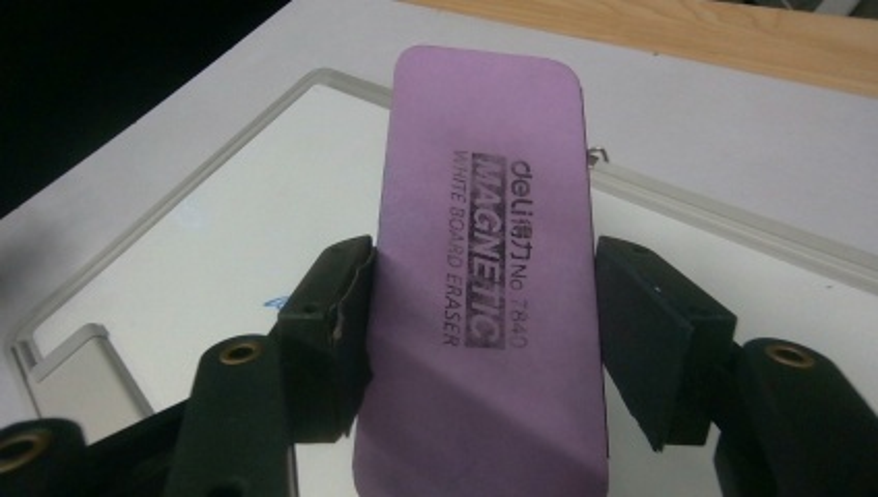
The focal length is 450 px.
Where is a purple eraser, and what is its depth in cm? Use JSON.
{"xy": [483, 421], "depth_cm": 8.3}
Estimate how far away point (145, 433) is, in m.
0.06
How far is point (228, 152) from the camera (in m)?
0.35
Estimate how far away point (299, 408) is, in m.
0.07
